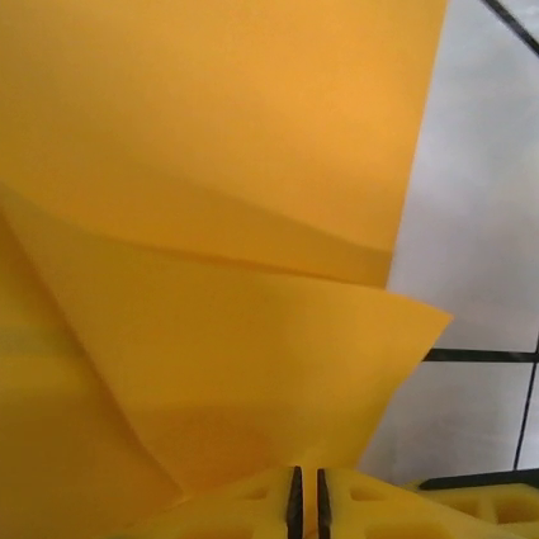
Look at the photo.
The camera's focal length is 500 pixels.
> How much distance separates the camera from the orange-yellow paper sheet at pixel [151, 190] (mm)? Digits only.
83
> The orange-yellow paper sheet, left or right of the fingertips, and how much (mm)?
left: 27
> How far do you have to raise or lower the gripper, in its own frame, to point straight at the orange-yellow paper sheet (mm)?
up: 53
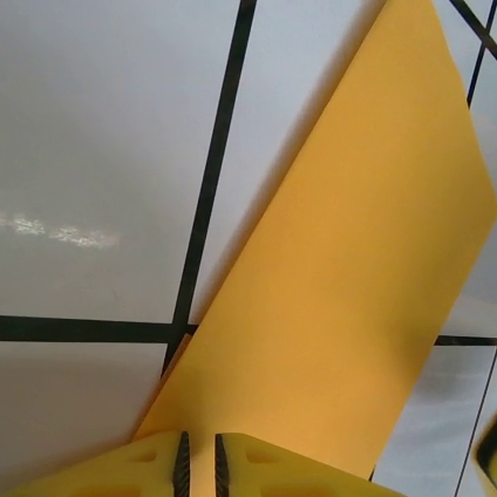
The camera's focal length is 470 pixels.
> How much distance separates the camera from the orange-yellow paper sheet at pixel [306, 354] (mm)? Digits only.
120
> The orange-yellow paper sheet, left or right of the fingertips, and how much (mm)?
right: 27
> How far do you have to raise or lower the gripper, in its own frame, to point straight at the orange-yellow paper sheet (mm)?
up: 3
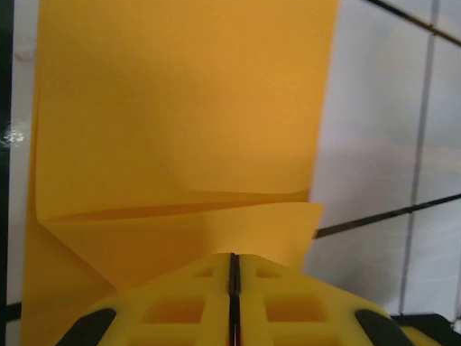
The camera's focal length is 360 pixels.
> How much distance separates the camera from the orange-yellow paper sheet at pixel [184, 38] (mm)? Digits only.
98
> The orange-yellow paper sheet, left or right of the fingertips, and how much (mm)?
left: 14
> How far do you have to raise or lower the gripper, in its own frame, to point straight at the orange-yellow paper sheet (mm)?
up: 54
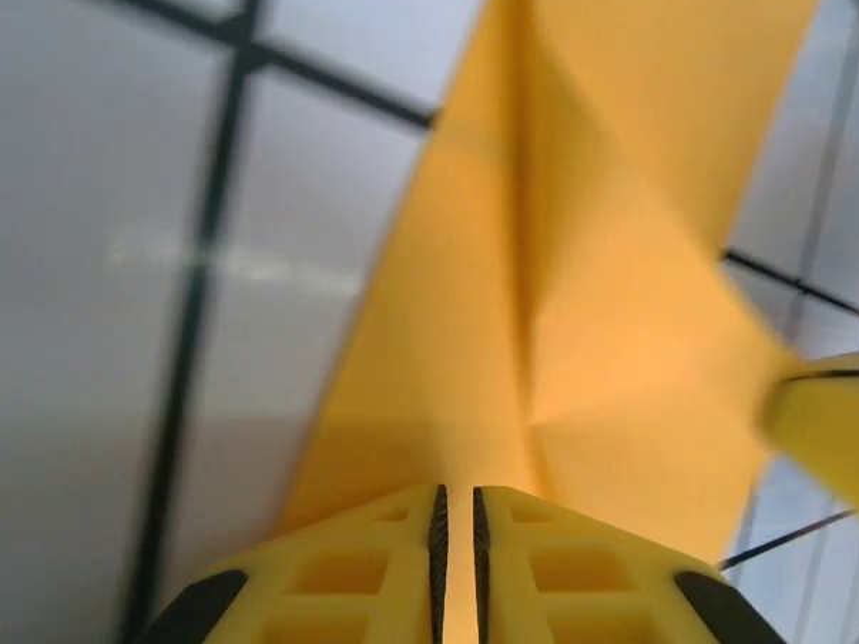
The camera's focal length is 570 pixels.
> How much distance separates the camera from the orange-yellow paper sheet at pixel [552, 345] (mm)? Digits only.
109
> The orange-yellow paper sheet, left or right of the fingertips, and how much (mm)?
right: 17
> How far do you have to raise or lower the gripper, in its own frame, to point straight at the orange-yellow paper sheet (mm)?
up: 17
